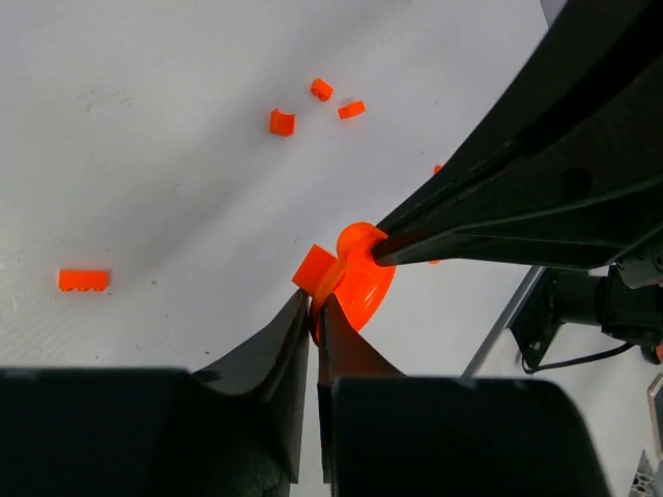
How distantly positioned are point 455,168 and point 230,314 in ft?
0.686

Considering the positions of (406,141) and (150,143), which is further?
(406,141)

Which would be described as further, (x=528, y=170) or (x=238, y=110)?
(x=238, y=110)

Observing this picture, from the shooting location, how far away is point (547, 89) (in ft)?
0.304

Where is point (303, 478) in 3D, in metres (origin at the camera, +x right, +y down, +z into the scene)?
(-0.006, 0.053, 0.094)

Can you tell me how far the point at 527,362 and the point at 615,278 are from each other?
5.48 inches

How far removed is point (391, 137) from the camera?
37.5 cm

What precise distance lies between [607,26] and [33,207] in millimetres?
259

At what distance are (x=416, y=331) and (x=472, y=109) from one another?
254mm

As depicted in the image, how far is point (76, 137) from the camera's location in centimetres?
23.1

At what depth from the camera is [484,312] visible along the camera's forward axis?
1.500 ft

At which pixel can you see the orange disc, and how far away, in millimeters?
[363,289], 157 millimeters

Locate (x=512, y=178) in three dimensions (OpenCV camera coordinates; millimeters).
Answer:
(47, -19, 104)

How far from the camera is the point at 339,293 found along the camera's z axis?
0.495ft

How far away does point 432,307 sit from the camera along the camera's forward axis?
40.7cm

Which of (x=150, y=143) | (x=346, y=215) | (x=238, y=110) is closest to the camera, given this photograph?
(x=150, y=143)

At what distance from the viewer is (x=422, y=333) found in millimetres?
398

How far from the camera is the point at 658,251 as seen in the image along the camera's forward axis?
0.366 feet
